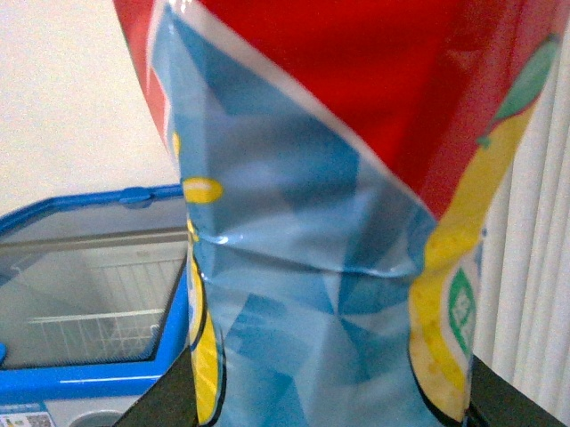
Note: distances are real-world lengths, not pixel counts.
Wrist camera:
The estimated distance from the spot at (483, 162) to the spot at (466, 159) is 0.004 m.
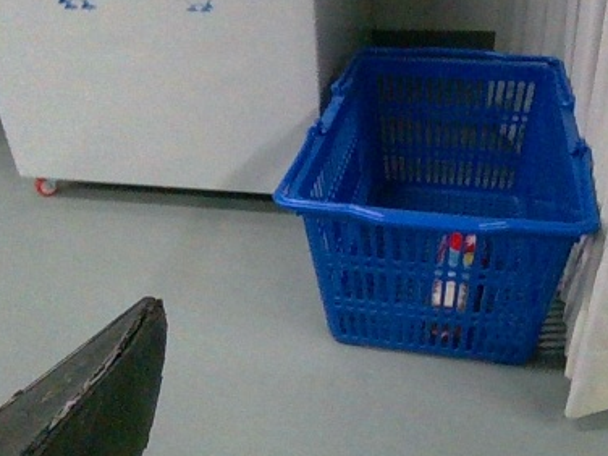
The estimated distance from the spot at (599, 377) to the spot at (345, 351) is 0.293 m.
